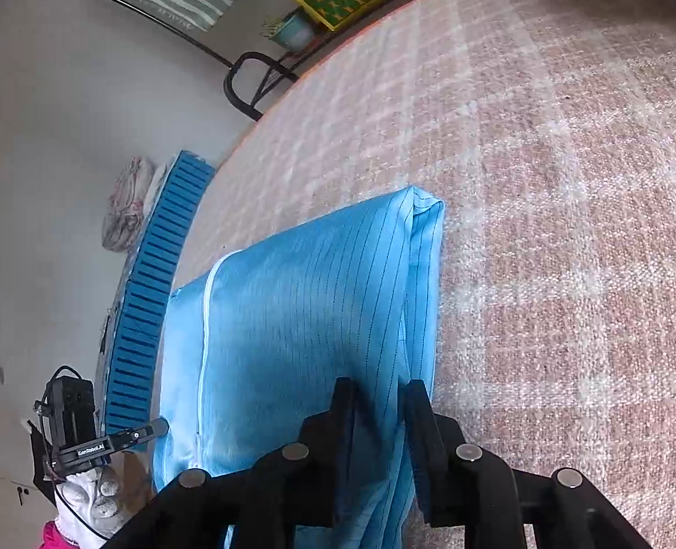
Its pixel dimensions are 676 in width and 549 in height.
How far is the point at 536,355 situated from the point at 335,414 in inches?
2.88

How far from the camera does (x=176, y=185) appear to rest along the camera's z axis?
79.36 inches

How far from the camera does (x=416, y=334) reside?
0.444 feet

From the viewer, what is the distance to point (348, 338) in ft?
0.433

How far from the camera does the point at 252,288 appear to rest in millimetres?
188

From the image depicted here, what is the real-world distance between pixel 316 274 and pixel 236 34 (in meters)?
1.585

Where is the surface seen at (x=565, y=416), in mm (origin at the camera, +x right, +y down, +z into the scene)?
(75, 47, 86)

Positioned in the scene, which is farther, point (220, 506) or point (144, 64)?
point (144, 64)

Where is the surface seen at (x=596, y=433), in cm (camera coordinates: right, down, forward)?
(8.2, 5.0, 7.5)

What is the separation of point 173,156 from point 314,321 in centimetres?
249.5

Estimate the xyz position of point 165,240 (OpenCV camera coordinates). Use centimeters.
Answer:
(-108.9, -22.8, 191.5)

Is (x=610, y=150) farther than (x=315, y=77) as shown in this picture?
No

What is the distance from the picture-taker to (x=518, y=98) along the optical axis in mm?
149

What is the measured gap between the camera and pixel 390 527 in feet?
0.345

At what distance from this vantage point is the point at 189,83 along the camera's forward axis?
1.604 metres

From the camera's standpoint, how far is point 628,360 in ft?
0.250

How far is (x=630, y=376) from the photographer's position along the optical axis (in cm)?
7.4

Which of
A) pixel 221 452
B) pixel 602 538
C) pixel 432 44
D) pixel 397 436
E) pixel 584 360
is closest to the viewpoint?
pixel 602 538

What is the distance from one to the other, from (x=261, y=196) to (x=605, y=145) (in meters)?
0.331

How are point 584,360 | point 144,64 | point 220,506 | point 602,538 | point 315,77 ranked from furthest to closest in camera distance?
point 144,64
point 315,77
point 584,360
point 220,506
point 602,538

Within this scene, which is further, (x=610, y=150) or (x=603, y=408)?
(x=610, y=150)

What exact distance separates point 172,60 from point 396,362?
6.781 ft

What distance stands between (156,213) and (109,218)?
546 mm
